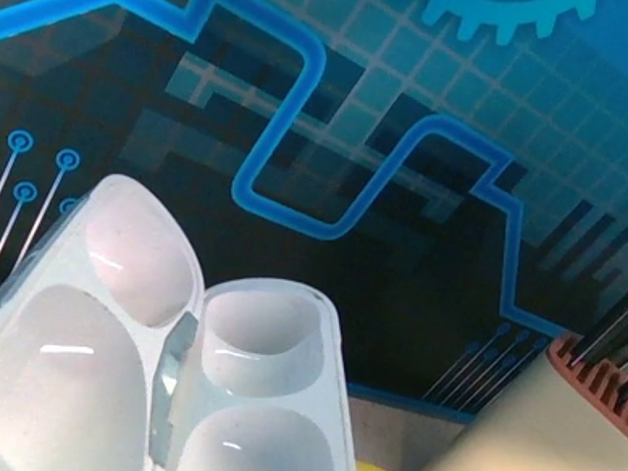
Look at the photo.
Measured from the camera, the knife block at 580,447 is 502 mm away.
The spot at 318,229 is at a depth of 587 mm.
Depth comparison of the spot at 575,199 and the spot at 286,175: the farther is the spot at 575,199.
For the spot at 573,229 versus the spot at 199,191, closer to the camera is the spot at 199,191.
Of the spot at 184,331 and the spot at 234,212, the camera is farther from the spot at 234,212.
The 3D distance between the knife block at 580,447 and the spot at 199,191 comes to 362 mm.
